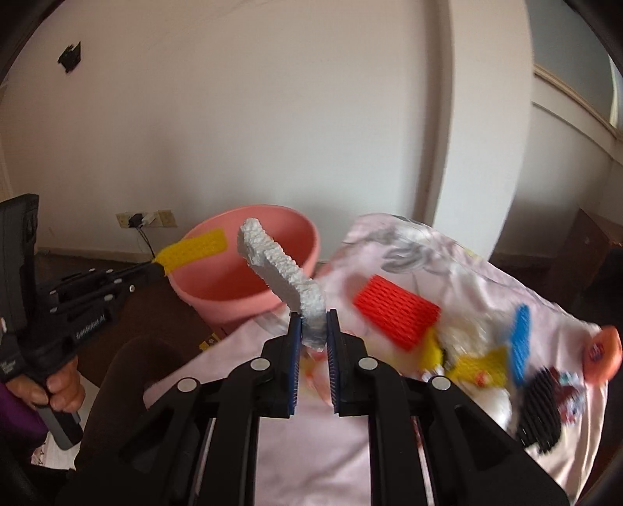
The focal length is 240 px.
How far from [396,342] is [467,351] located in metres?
0.08

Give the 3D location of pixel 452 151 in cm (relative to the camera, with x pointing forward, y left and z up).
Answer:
(51.5, -37.0, 27.6)

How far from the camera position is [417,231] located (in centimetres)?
35.5

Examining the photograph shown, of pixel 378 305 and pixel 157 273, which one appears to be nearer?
pixel 157 273

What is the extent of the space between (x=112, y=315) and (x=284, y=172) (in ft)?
2.33

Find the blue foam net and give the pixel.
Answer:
(520, 343)

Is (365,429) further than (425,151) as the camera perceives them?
No

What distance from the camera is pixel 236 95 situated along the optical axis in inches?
22.98

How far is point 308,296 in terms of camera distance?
0.409ft

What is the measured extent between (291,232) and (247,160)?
1.548ft

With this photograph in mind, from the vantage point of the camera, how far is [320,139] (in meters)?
0.66

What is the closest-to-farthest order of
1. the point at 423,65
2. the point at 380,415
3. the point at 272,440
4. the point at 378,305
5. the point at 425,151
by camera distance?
the point at 380,415 < the point at 272,440 < the point at 378,305 < the point at 423,65 < the point at 425,151

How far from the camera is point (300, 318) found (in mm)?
120

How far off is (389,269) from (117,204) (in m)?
1.27

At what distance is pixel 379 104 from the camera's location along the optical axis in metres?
0.56

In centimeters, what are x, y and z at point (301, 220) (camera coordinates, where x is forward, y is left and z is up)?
(36.6, 1.7, 5.4)

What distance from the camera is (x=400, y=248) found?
347 millimetres

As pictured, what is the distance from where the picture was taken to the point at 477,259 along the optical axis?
0.30 meters
